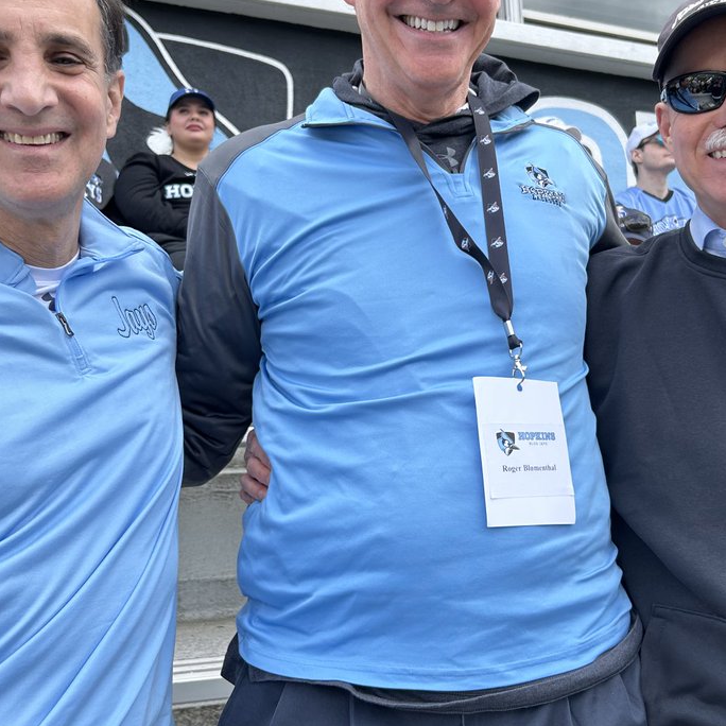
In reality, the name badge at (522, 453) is 8.3cm wide.
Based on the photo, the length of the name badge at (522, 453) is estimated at 14.4cm.
